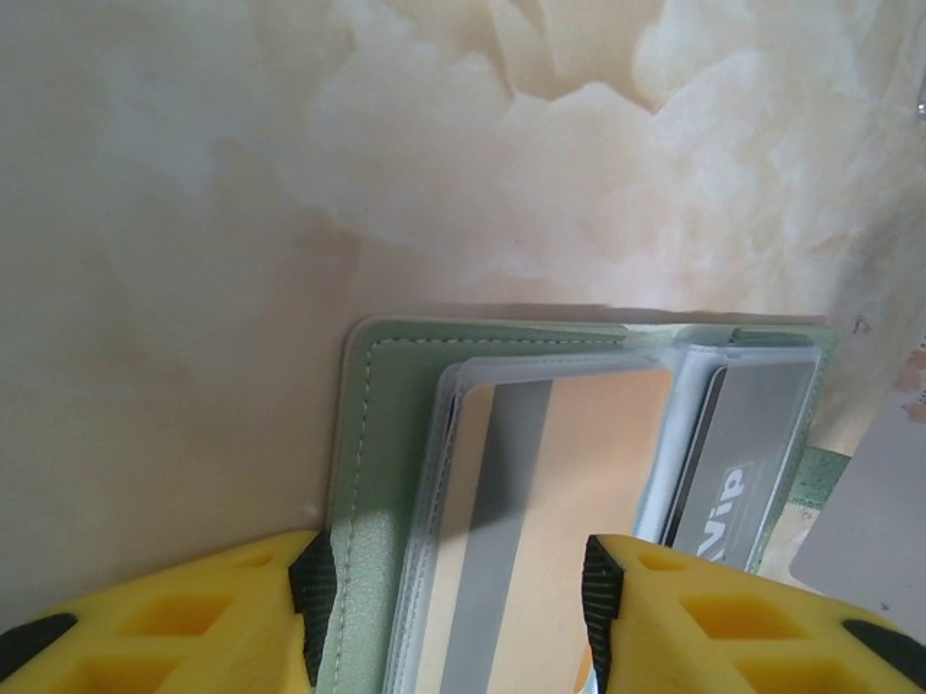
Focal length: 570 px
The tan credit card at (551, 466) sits 2.5 cm from the gripper's fingertips.
